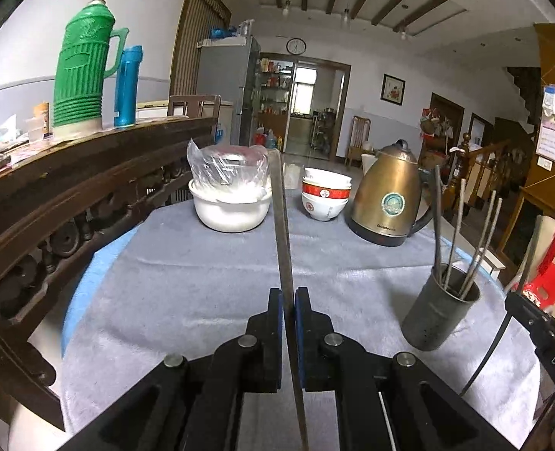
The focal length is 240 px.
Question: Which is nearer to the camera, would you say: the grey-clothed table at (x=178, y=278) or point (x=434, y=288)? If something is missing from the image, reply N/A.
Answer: The closer one is point (x=434, y=288).

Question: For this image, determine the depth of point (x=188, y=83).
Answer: I'd estimate 228.3 cm.

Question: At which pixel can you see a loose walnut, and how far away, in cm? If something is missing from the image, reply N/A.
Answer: N/A

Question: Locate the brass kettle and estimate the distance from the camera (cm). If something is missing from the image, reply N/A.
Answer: (x=391, y=197), 45.6 cm

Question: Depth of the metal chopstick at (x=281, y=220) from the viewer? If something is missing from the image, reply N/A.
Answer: About 10.0 cm.

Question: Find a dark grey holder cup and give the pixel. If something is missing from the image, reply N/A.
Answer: (x=437, y=310)

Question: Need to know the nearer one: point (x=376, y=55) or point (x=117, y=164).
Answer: The nearer one is point (x=117, y=164).

